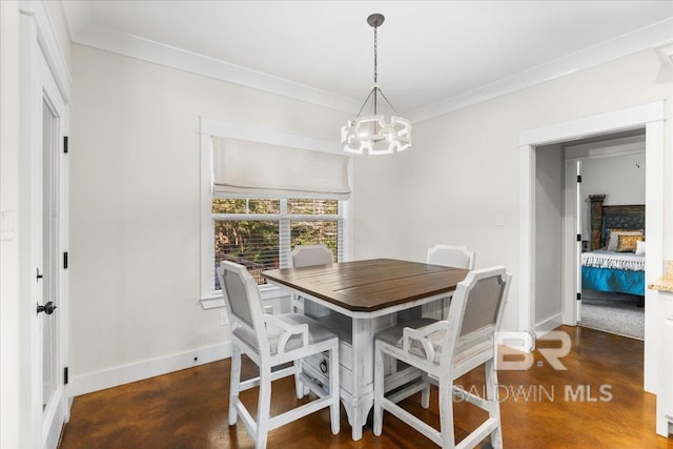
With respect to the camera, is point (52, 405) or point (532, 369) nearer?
point (52, 405)

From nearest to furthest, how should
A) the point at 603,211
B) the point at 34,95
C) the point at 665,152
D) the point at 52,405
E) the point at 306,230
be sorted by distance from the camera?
the point at 34,95 < the point at 52,405 < the point at 665,152 < the point at 306,230 < the point at 603,211

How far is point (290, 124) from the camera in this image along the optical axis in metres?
3.30

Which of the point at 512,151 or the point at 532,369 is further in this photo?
the point at 512,151

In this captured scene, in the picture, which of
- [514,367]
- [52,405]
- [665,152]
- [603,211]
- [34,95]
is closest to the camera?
[34,95]

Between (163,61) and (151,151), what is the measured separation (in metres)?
0.74

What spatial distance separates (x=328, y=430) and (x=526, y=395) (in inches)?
56.1

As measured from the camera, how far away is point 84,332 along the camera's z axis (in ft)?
7.49

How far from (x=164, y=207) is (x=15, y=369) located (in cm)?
165

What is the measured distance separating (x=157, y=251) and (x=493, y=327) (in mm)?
2447

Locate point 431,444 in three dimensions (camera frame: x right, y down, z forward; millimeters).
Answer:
(515, 1190, 1739)

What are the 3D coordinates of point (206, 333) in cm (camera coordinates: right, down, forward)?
(-113, 95, 280)

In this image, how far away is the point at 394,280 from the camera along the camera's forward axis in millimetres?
2074

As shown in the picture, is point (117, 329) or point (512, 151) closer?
point (117, 329)

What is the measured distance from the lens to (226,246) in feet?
9.84

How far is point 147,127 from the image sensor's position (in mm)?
2525

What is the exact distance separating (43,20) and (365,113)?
3017mm

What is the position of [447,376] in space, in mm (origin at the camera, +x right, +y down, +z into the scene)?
(506, 696, 1467)

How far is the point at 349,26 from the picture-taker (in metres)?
2.32

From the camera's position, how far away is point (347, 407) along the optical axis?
5.97 feet

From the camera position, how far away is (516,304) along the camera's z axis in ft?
10.4

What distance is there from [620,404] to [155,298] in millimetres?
3398

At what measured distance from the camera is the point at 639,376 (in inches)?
97.0
